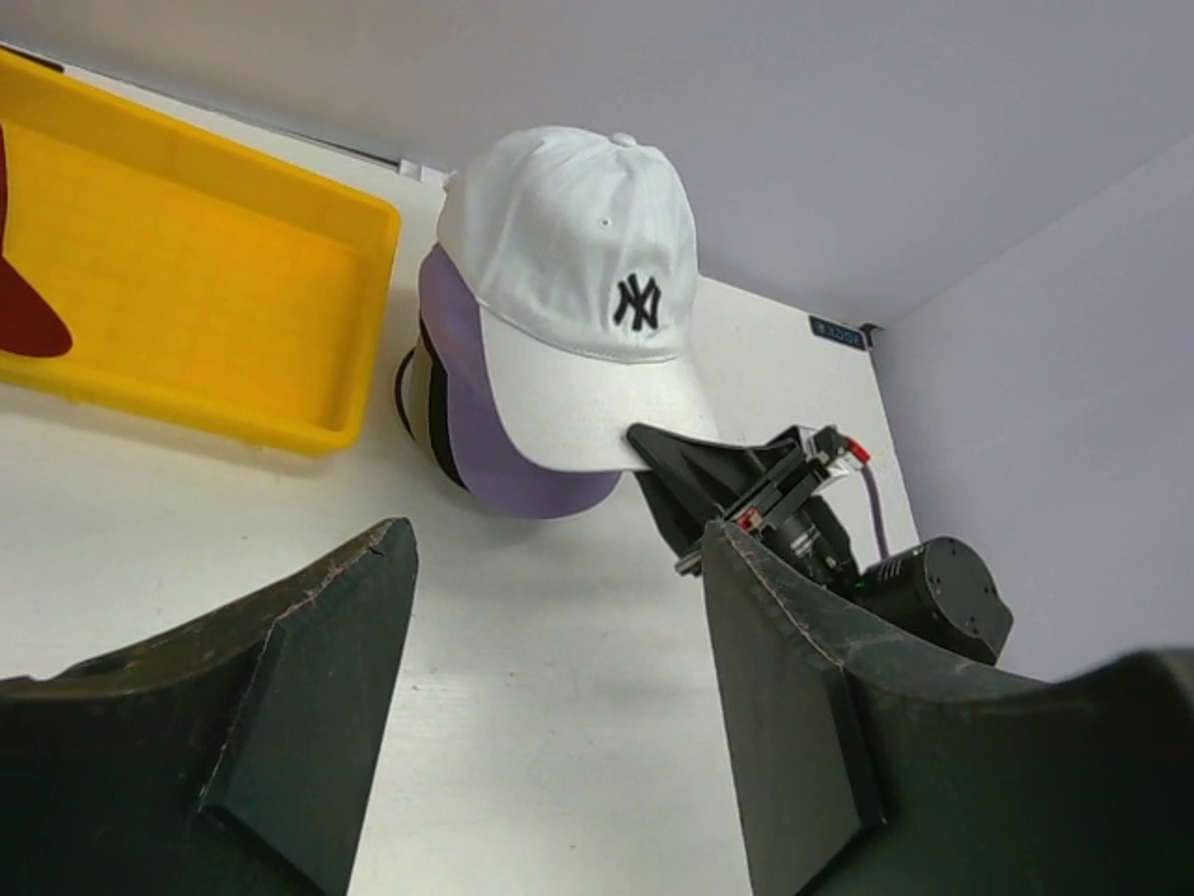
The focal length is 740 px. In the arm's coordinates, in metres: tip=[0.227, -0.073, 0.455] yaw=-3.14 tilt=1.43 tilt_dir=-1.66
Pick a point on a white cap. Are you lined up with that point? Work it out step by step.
White cap: pixel (579, 280)
Where the gripper would land if it went straight down: (235, 765)
Error right in the image ≈ 0.106 m
Error up in the image ≈ 0.266 m
Image right, in the arm's axes = (cos(yaw), sin(yaw)) = (cos(-3.14), sin(-3.14)) = (-1.000, -0.002)
Image up, in the arm's axes = (-sin(yaw), cos(yaw)) = (0.002, -1.000)
Move = error right · image right + error up · image up = 0.106 · (-1.000, -0.002) + 0.266 · (0.002, -1.000) = (-0.105, -0.266) m
New position = tip + move = (0.227, -0.073) + (-0.105, -0.266) = (0.122, -0.339) m
Distance to move = √((-0.105)² + (-0.266)²) = 0.286 m
Lined up (within 0.02 m)? 0.286 ≥ 0.02, so no
